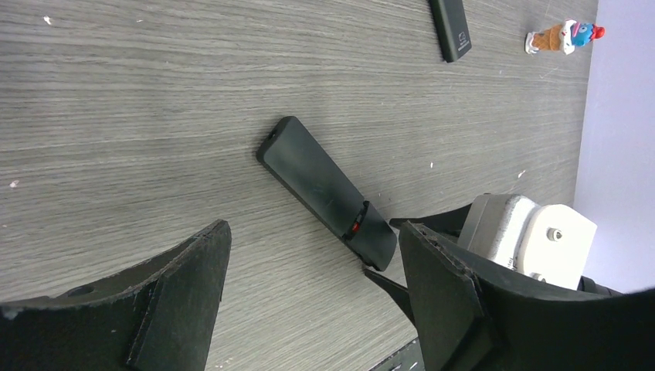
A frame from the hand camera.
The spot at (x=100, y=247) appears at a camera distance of 16.8 cm.
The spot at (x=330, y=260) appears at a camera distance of 27.0 cm.
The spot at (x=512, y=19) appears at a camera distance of 41.0 cm.
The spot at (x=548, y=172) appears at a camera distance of 56.6 cm.
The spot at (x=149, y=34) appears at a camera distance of 16.9 cm.
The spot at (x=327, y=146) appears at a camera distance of 25.2 cm.
